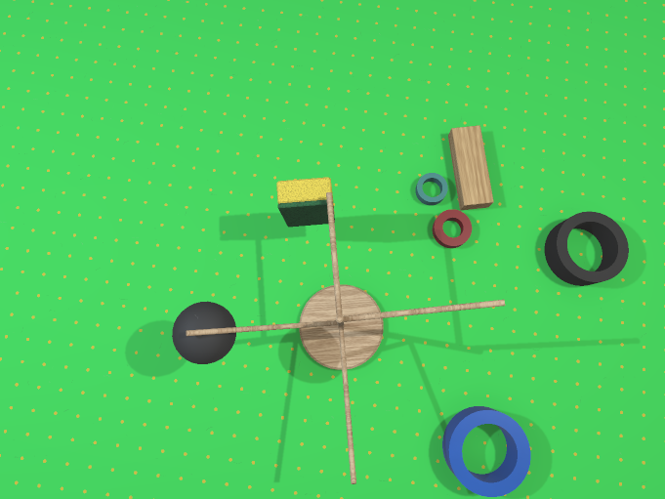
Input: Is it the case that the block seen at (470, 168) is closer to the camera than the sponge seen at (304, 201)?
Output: No
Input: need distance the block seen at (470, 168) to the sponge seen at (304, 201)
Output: 30.6 cm
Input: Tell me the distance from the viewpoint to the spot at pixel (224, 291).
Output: 79.4 cm
